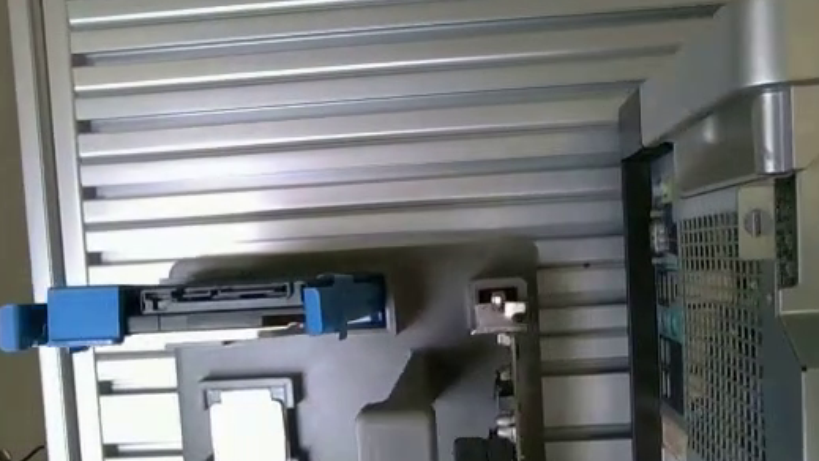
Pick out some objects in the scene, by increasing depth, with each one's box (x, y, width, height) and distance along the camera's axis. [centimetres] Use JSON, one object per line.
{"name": "metal bracket", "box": [472, 278, 57, 57], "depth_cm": 30.6}
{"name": "black plastic part", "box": [660, 336, 23, 81], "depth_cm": 31.6}

